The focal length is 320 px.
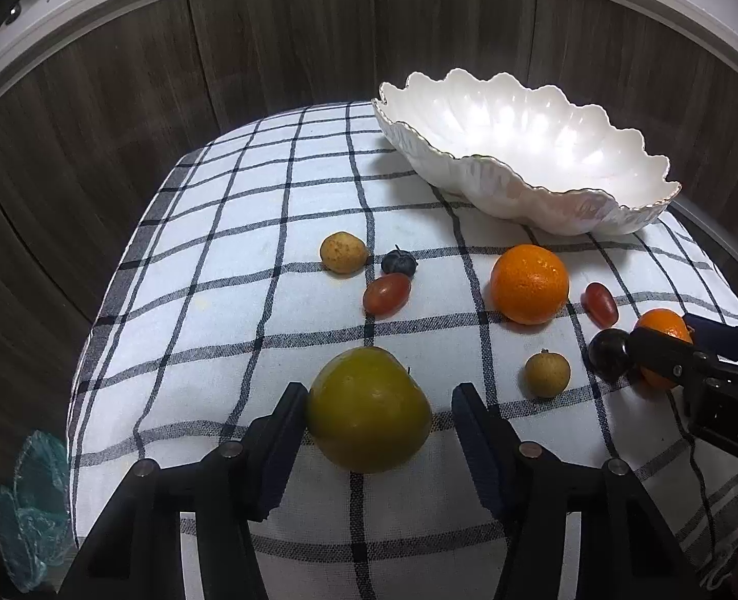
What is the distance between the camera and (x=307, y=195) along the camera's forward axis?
0.806ft

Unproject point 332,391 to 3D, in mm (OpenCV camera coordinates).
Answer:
(-12, 30, 99)

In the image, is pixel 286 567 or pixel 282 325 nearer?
pixel 286 567

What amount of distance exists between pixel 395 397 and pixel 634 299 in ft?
0.627

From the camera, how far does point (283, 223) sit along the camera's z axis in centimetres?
22.4

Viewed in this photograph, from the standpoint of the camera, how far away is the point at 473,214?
0.729 ft

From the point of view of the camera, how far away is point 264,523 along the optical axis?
0.338 ft

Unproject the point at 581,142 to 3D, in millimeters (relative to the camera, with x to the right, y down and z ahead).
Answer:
(241, -183, 268)

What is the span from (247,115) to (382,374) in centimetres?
58.5

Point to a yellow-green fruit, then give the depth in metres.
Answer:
(369, 409), 0.094 metres

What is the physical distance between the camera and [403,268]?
17.8 centimetres

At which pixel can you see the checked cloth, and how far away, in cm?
(230, 268), 19.8 cm

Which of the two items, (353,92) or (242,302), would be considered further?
(353,92)

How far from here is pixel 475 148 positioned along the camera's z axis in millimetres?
284

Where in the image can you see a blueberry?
(399, 263)

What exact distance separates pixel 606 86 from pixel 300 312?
2.055 feet

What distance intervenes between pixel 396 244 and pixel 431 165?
57mm

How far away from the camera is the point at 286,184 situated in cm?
25.9

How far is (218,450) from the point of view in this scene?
0.072 m

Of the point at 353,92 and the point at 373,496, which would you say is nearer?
the point at 373,496
